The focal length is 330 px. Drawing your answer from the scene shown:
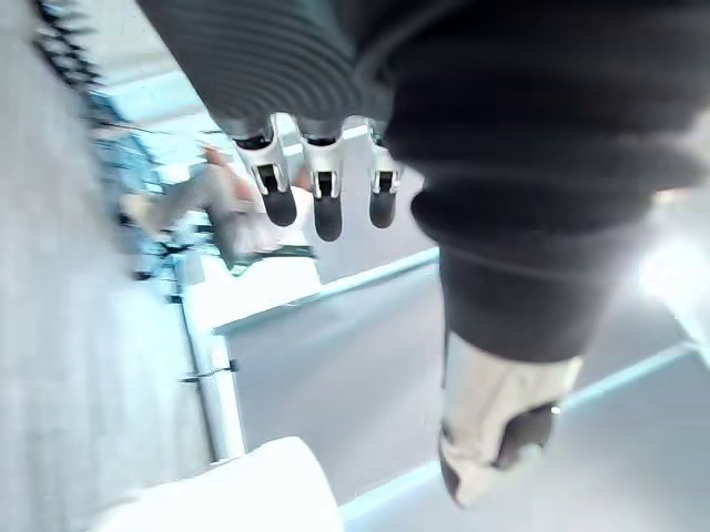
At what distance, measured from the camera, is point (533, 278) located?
62 millimetres

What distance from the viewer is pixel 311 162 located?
0.488 feet

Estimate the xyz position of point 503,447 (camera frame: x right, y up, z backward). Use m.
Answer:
(0.040, -0.049, -0.098)

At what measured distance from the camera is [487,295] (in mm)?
71

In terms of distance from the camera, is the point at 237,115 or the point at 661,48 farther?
the point at 237,115

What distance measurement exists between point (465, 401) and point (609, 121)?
0.067 meters

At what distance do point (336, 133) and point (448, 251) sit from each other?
2.66 inches

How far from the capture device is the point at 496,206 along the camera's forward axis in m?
0.058

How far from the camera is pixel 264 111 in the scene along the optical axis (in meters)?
0.086

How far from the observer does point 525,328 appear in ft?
0.232

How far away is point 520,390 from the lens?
2.98 inches

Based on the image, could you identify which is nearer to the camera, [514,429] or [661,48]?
[661,48]

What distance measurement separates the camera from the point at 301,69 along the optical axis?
0.213 feet

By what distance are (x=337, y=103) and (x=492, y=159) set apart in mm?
38

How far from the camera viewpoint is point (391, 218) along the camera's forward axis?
192mm

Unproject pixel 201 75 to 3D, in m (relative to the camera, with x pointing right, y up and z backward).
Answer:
(-0.037, 0.045, -0.075)

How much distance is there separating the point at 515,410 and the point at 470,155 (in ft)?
0.193

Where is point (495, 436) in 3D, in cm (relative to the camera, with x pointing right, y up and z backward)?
(3.5, -4.3, -9.1)

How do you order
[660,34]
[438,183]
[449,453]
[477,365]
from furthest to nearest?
[449,453] → [477,365] → [438,183] → [660,34]

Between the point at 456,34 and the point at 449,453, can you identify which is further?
the point at 449,453

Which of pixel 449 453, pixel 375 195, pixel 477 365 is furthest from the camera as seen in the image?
pixel 375 195

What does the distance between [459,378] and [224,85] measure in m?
0.090

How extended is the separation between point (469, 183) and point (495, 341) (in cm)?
3.7
